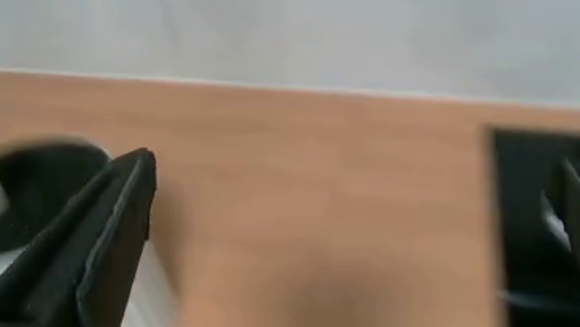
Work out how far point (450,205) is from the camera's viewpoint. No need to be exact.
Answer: From the look of it, point (450,205) is 0.66 metres from the camera.
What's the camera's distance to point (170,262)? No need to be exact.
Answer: Point (170,262) sits 0.62 metres from the camera.
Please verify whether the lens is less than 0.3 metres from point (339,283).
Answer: no
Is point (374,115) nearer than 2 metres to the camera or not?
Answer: yes
